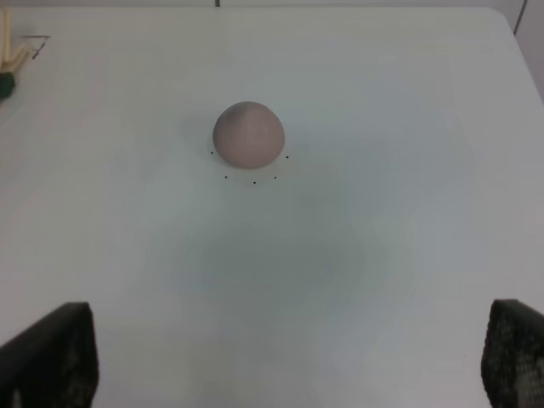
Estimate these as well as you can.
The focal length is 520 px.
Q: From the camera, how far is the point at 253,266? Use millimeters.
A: 415 mm
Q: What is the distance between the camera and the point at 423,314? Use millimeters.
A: 385 mm
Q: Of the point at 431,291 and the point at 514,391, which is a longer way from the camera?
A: the point at 431,291
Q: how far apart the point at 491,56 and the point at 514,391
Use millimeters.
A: 579 mm
